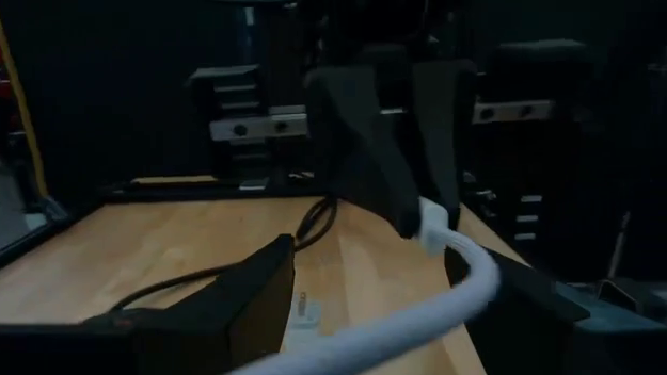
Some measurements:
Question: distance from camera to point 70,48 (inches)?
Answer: 43.1 inches

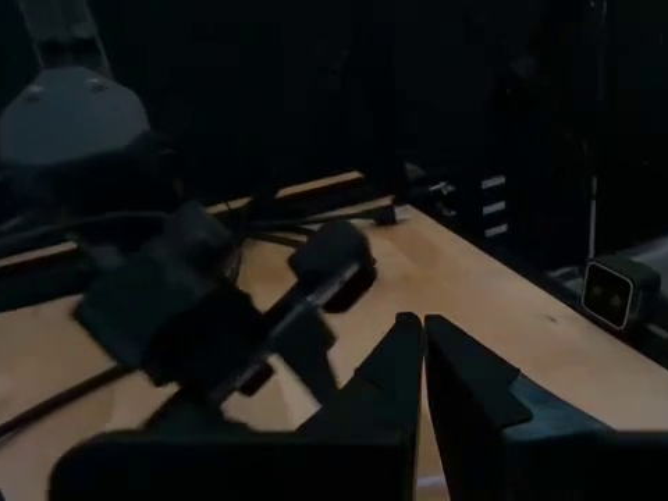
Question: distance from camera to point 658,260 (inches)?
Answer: 75.3 inches

